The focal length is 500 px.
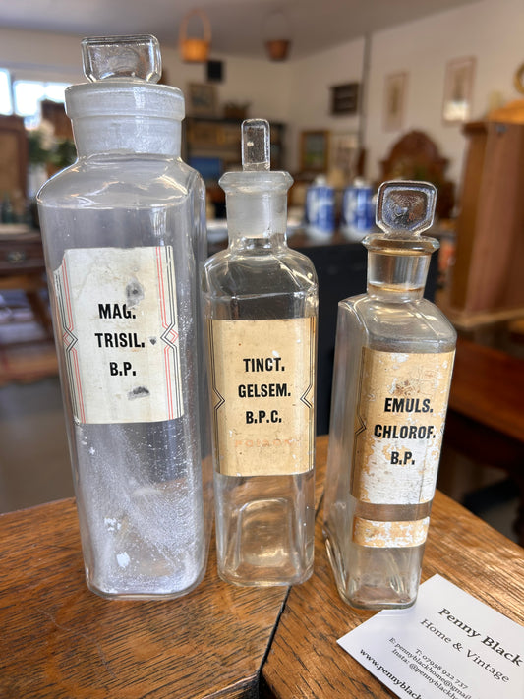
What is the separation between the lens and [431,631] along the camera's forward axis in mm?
335

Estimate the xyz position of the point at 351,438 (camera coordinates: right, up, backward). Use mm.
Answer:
(63, -63, -352)

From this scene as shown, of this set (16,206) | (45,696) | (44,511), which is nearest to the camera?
(45,696)

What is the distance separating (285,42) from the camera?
10.7 feet

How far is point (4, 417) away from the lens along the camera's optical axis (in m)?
1.94

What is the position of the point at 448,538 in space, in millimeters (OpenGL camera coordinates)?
(161, -162, -432)

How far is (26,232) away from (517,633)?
200cm

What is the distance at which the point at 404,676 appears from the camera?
0.30 meters

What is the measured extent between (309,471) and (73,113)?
0.28m

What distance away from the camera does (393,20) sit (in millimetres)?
3854

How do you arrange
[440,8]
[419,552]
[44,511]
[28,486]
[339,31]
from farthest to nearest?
[339,31] → [440,8] → [28,486] → [44,511] → [419,552]

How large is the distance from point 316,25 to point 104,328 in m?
4.59

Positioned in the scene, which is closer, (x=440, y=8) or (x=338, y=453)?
(x=338, y=453)

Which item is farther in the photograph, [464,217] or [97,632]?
[464,217]

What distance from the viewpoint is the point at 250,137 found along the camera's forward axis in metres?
0.33

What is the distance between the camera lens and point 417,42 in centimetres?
385

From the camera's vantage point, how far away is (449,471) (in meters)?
1.24

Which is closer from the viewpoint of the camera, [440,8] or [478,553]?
[478,553]

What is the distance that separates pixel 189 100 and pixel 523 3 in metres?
3.11

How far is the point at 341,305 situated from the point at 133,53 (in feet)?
0.69

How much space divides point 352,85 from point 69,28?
8.18 feet

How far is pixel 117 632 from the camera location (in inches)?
13.2

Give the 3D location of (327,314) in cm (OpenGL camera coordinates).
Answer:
(12, 6, -89)
